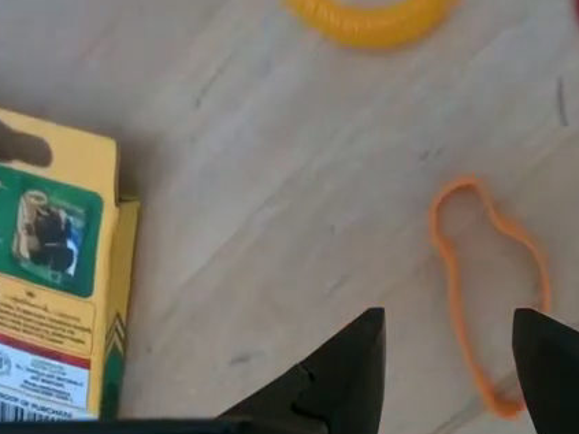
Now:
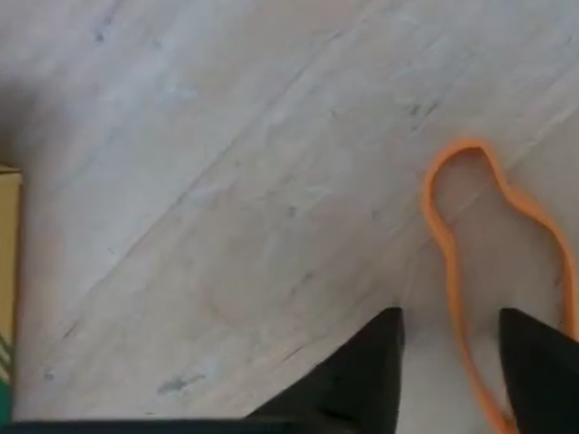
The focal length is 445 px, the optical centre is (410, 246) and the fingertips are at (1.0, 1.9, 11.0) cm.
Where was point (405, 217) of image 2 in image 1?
[418, 235]
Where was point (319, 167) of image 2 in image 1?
[353, 197]
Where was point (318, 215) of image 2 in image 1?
[352, 231]
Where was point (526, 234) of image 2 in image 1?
[510, 250]
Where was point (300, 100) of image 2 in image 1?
[340, 148]
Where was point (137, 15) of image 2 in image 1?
[225, 89]
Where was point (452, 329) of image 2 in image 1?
[452, 323]
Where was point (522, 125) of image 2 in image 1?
[507, 166]
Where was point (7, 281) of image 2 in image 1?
[127, 277]
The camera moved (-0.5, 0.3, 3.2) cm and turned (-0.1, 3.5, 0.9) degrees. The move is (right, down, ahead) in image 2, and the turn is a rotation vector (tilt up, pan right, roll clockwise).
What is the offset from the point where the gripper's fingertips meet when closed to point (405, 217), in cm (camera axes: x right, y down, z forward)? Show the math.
Match in image 1: (418, 235)
Lens distortion: small
With the camera's turn undone = (418, 235) rotated by (0.1, -3.5, -0.9) degrees = (391, 234)
Disparity in y = 234 - 217 = 17 px
Pixels from centre = 234 - 246 = -12 px
Depth = (focal length × move down - pixels from centre × move ahead) / disparity = (445 × 0.3 - (-12) × 3.2) / 17 = (133.5 - (-38.4)) / 17 = 171.9 / 17 = 10.1 cm
Right of the camera = (x - centre x) × depth / focal length = (405 - 410) × 10.1 / 445 = -0.1 cm
Down from the camera = (y - centre y) × depth / focal length = (217 - 246) × 10.1 / 445 = -0.7 cm
From the fingertips = (right, down, depth) - fingertips = (-0.1, -0.7, 10.1) - (1.0, 1.9, 11.0) = (-1.1, -2.6, -0.9) cm
Would the fingertips close on that exact spot? no
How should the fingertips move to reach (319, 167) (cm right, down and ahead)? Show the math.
Match in image 1: (353, 197)
Lens distortion: small
With the camera's turn undone = (353, 197) rotated by (0.1, -3.5, -0.9) degrees = (324, 197)
Disparity in y = 197 - 167 = 30 px
Pixels from centre = 197 - 246 = -49 px
Depth = (focal length × move down - pixels from centre × move ahead) / disparity = (445 × 0.3 - (-49) × 3.2) / 30 = (133.5 - (-156.8)) / 30 = 290.3 / 30 = 9.7 cm
Right of the camera = (x - centre x) × depth / focal length = (319 - 410) × 9.7 / 445 = -2.0 cm
Down from the camera = (y - centre y) × depth / focal length = (167 - 246) × 9.7 / 445 = -1.7 cm
From the fingertips = (right, down, depth) - fingertips = (-2.0, -1.7, 9.7) - (1.0, 1.9, 11.0) = (-3.0, -3.6, -1.3) cm
Would the fingertips close on that exact spot? no
